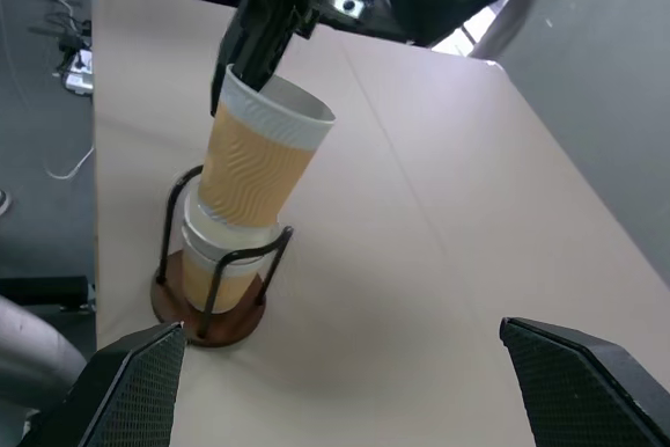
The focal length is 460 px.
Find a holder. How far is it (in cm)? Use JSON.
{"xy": [206, 329], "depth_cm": 36.9}
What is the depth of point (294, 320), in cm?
42.1
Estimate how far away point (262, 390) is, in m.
0.375
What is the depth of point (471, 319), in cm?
49.8
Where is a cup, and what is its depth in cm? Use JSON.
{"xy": [269, 132], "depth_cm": 25.3}
